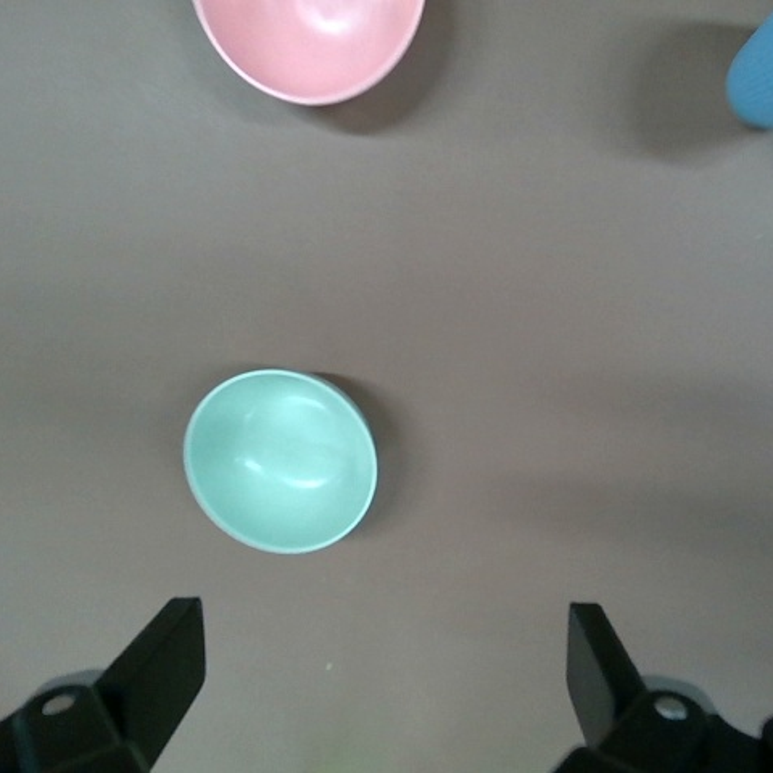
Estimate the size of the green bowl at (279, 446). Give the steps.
Physical size ≈ 13.6 cm
Edges: (184, 461), (376, 461)
Size in the image = 376 − 184 = 192 px
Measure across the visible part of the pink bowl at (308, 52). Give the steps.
Physical size ≈ 10.8 cm
Edges: (219, 52), (403, 52)
Size in the image = 403 − 219 = 184 px
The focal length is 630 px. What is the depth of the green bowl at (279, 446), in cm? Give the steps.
Distance = focal length × physical size / size in the image = 630 × 13.6 / 192 = 44.6 cm
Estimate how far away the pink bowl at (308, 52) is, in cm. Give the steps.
Distance = focal length × physical size / size in the image = 630 × 10.8 / 184 = 37.0 cm
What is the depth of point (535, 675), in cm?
51.8
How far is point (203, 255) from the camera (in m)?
0.447
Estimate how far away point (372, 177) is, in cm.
42.3
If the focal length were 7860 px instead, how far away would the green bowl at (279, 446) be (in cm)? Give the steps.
Distance = focal length × physical size / size in the image = 7860 × 13.6 / 192 = 556.8 cm
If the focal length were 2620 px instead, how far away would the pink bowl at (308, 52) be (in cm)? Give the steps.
Distance = focal length × physical size / size in the image = 2620 × 10.8 / 184 = 153.8 cm
